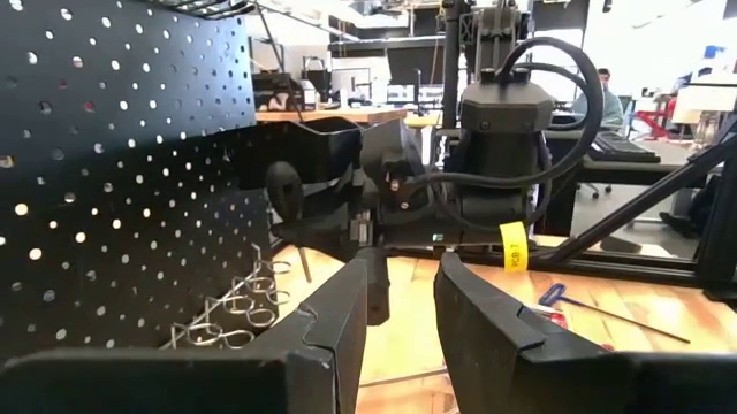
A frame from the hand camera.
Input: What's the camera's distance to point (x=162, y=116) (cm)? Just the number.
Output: 30
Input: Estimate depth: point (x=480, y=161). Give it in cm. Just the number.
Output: 26
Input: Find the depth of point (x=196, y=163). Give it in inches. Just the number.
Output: 13
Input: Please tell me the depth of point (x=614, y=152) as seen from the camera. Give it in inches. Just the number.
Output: 42
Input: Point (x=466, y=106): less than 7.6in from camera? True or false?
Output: false
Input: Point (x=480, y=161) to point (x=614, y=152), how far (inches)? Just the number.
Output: 40
